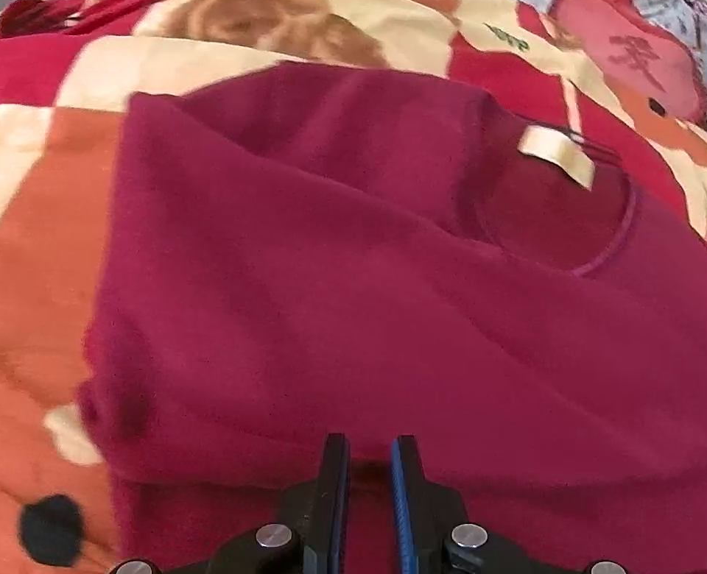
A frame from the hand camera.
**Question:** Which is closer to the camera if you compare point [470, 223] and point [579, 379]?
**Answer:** Point [579, 379]

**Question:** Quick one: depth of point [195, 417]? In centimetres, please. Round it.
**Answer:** 14 cm

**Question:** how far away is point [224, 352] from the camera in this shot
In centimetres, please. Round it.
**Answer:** 14 cm

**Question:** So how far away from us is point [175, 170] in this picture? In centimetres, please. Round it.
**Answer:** 16 cm

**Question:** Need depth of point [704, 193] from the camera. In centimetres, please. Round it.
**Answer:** 37 cm

